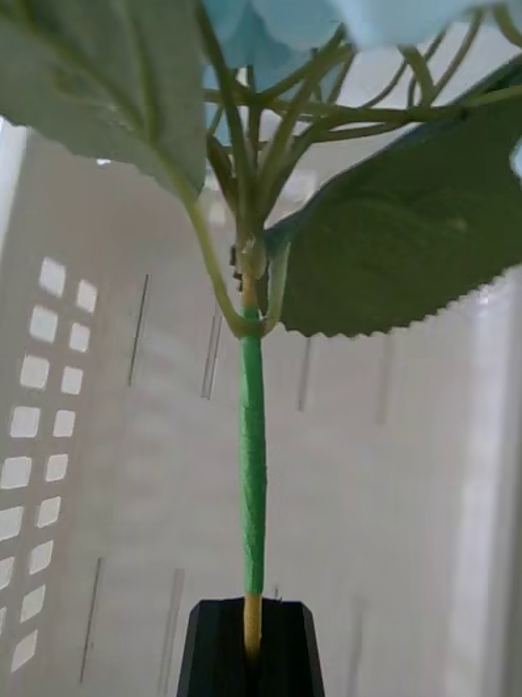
- viewer distance to the white slotted tray at pixel x=74, y=464 (inches): 11.9
- depth reading for the point at x=430, y=377 (inches): 12.2
- the point at x=403, y=583 distance from lens (inches): 11.6
